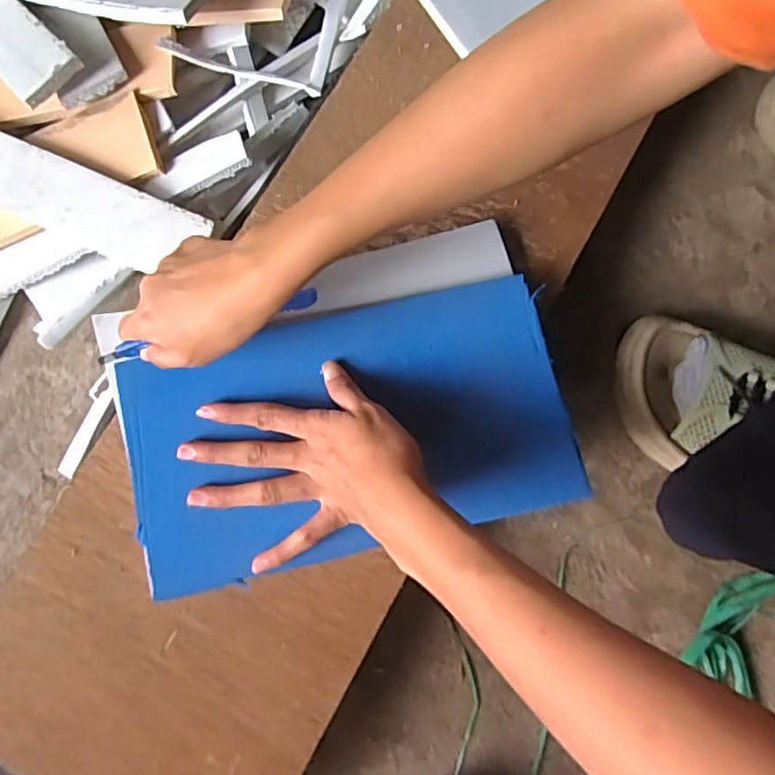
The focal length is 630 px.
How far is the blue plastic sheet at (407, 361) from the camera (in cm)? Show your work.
Edge pixels: (132, 483), (557, 381)
Physical size ≈ 28.4 cm
Size in pixels = √((557 − 132)² + (483 − 381)²) = 437 px
Depth = focal length × physical size ÷ size in pixels = 630 × 28.4 ÷ 437 = 40.9 cm
